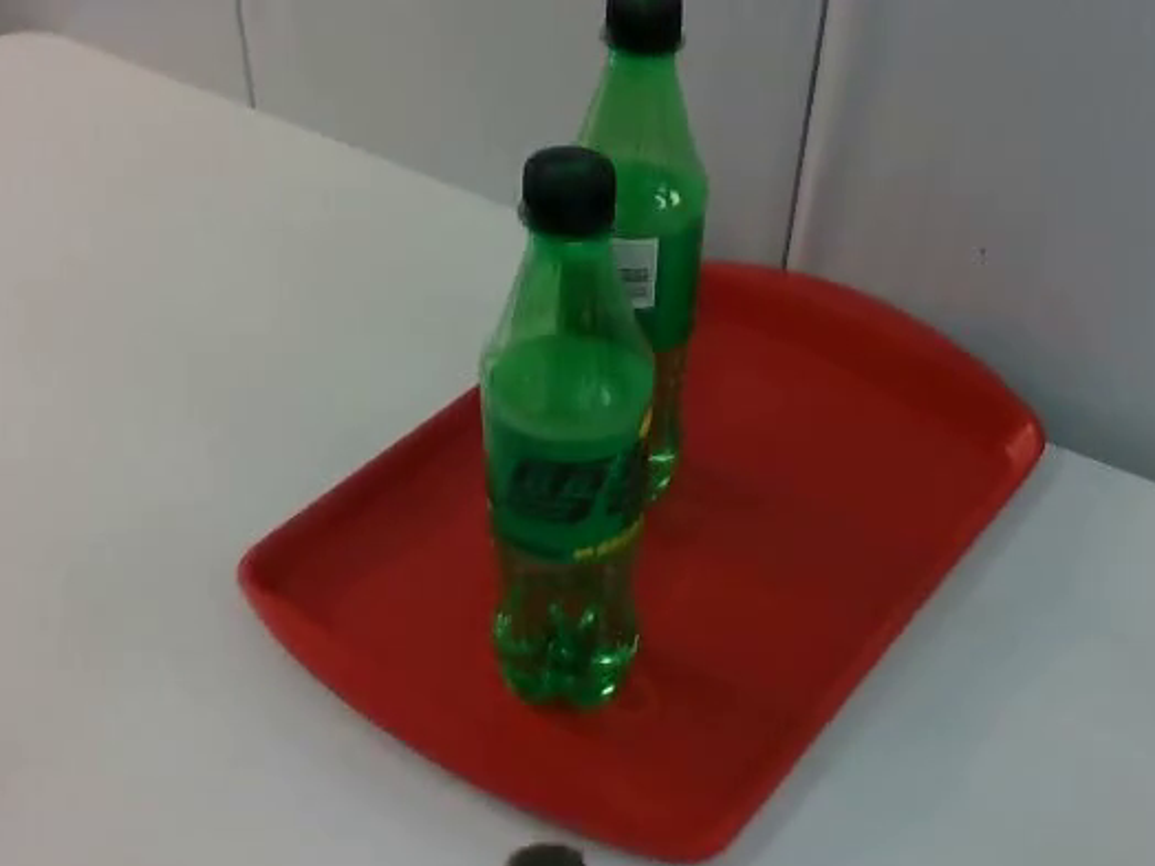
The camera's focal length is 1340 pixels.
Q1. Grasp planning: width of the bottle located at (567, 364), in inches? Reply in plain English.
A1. A gripper closing on the bottle located at (567, 364) needs an opening of about 2.2 in.

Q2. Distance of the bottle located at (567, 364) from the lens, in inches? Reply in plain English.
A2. Along the camera's viewing axis, the bottle located at (567, 364) is 17.5 in out.

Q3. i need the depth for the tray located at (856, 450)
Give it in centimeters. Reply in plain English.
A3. Relative to the camera, the tray located at (856, 450) sits at a depth of 68.9 cm.

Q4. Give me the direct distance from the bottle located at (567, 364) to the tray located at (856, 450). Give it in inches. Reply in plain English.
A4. The straight-line distance between the bottle located at (567, 364) and the tray located at (856, 450) is 10.9 in.

